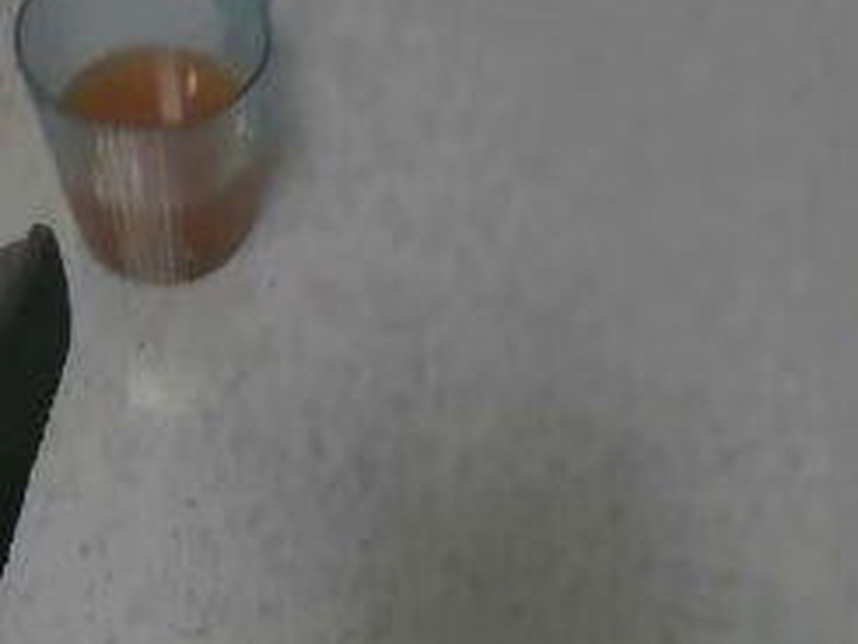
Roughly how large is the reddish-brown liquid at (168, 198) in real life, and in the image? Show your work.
Actual size ≈ 8.9 cm
Edges: (156, 48), (175, 282)
Size in the image = √((175 - 156)² + (282 - 48)²) = 235 px
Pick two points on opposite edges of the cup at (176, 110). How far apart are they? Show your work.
Actual size ≈ 7.5 cm
Edges: (41, 114), (265, 109)
Size in the image = √((265 - 41)² + (114 - 109)²) = 224 px
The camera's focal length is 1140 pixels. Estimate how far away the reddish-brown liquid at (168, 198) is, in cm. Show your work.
Distance = focal length × actual size / size in the image = 1140 × 8.9 / 235 = 43.2 cm
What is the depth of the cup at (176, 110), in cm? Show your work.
Distance = focal length × actual size / size in the image = 1140 × 7.5 / 224 = 38.2 cm
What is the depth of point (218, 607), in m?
0.396
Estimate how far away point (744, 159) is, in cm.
51.7
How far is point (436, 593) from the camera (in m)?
0.407
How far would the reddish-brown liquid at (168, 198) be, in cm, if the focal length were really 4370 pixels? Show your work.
Distance = focal length × actual size / size in the image = 4370 × 8.9 / 235 = 165.5 cm
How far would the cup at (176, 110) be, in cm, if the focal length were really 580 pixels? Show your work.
Distance = focal length × actual size / size in the image = 580 × 7.5 / 224 = 19.4 cm
